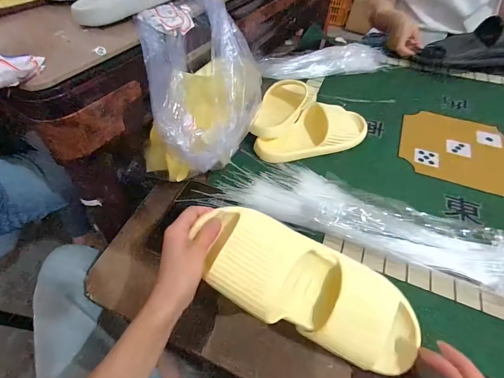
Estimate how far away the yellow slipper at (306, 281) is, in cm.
34.6
